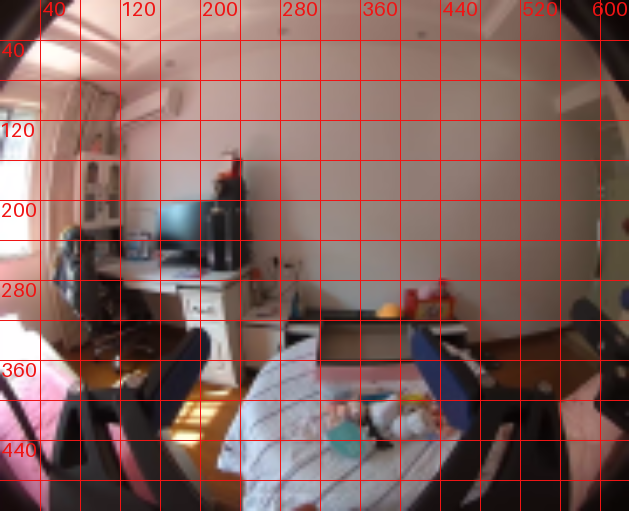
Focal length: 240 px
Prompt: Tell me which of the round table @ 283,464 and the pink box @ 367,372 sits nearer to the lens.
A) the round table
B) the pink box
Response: A) the round table

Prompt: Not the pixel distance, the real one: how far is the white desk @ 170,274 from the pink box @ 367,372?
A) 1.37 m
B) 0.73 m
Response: A) 1.37 m

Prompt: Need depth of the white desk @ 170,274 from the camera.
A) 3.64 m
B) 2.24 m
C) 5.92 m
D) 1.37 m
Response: D) 1.37 m

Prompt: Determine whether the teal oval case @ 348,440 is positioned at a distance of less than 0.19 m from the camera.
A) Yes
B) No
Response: B) No

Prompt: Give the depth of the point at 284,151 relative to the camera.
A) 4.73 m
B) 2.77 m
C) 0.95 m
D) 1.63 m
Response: D) 1.63 m

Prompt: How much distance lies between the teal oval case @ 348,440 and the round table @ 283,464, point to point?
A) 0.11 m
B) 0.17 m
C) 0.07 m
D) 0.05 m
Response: A) 0.11 m

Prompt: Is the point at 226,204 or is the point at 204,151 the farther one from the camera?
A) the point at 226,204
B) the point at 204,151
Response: B) the point at 204,151

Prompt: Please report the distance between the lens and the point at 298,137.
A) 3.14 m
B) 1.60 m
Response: B) 1.60 m

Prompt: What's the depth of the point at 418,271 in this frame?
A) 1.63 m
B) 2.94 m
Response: A) 1.63 m

